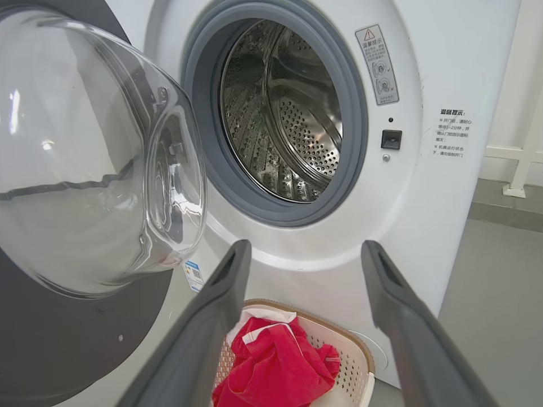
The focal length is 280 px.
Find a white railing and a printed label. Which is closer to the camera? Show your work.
White railing: at (527, 154), depth ≈ 95.8 cm
Printed label: at (369, 35), depth ≈ 29.0 cm
Compare the depths: 29.0 < 95.8
Closer to the camera: printed label
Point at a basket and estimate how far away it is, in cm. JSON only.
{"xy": [356, 375], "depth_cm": 48.4}
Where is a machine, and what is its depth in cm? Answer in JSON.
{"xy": [399, 85], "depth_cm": 29.7}
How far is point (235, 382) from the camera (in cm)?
43.4
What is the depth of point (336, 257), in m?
0.45
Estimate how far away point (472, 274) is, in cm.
79.5
